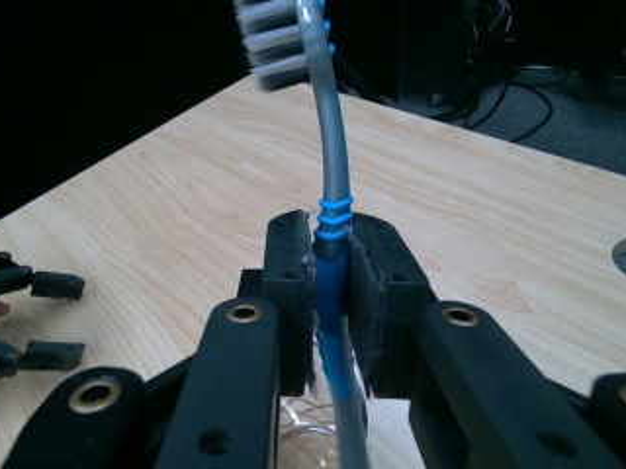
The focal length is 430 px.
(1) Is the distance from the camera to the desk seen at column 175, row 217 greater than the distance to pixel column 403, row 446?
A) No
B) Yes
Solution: B
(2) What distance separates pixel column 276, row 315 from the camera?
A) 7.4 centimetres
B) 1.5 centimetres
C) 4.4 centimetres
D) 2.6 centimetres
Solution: A
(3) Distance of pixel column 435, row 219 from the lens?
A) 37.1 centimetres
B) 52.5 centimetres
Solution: A
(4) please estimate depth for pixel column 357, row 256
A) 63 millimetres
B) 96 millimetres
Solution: B
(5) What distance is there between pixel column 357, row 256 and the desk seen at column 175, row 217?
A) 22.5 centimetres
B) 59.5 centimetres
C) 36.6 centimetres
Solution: C
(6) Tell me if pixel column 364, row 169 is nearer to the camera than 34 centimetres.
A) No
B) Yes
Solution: A
